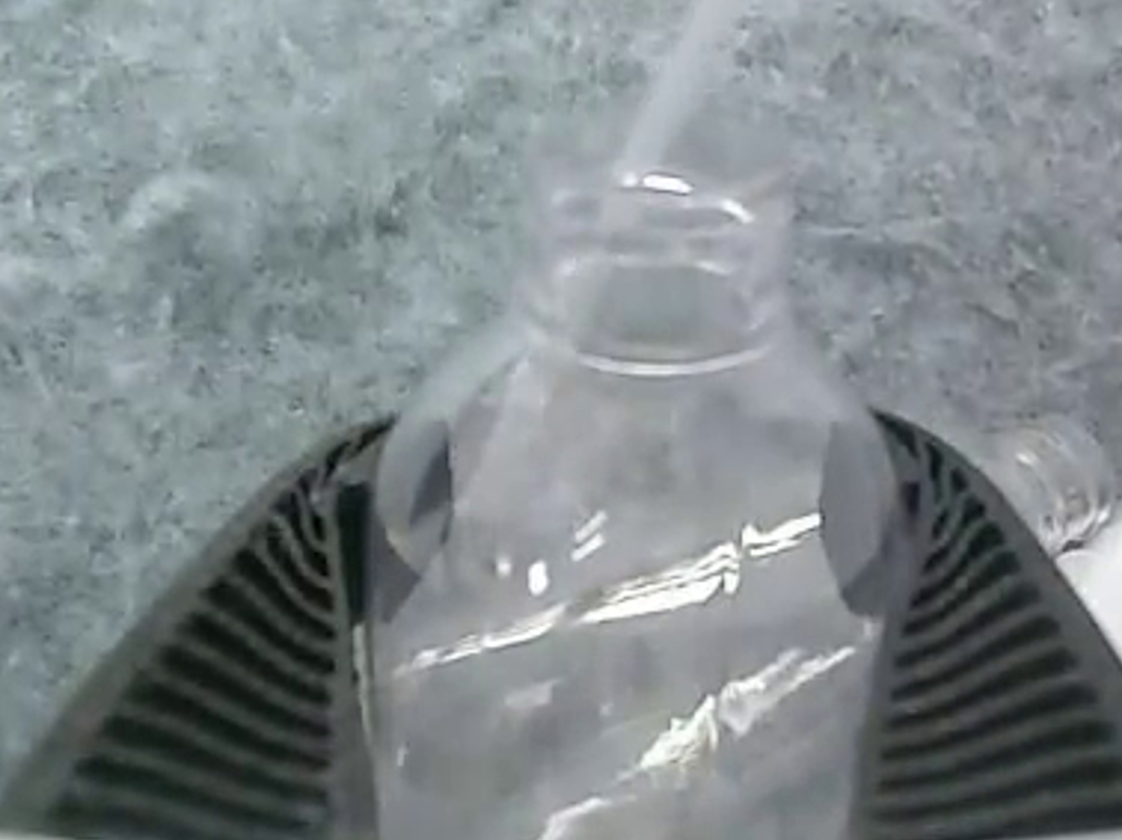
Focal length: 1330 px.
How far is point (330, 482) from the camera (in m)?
0.115
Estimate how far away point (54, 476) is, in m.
0.188
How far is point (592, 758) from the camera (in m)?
0.116
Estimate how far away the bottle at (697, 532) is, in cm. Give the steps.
Actual size ≈ 4.7 cm
Opposite edges: (375, 532), (906, 532)
Apparent size = 906 − 375 = 531 px
Depth = focal length × actual size / apparent size = 1330 × 4.7 / 531 = 11.8 cm
